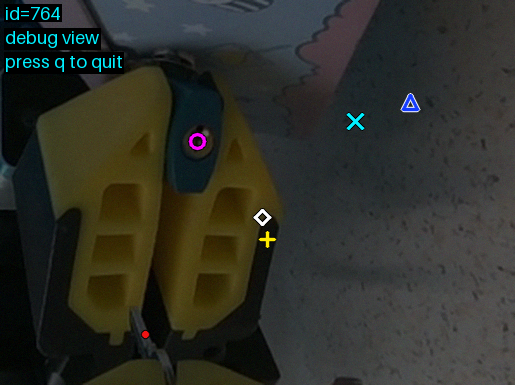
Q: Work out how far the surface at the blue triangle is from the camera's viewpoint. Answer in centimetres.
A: 26.1 cm.
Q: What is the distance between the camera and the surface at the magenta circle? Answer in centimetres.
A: 15.4 cm.
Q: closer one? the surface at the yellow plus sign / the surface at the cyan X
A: The surface at the yellow plus sign.
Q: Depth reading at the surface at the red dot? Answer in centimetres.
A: 17.4 cm.
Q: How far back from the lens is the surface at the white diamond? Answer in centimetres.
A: 17.5 cm.
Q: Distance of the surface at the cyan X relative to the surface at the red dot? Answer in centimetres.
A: 15.9 cm.
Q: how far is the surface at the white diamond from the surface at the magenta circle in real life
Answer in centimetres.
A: 3.1 cm.
